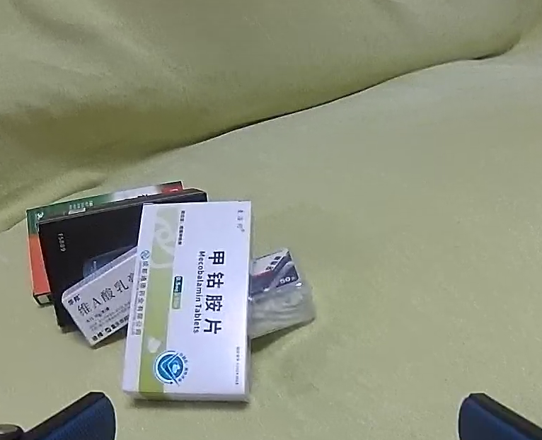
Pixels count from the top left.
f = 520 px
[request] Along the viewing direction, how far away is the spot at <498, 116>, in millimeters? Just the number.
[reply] 568
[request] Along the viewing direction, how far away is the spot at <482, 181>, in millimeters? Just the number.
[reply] 437
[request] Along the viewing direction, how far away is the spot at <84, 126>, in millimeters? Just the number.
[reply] 653
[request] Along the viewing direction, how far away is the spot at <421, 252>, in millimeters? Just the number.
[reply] 367
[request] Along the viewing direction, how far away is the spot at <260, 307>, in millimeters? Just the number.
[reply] 323
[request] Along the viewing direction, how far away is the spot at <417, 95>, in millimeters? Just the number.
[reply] 696
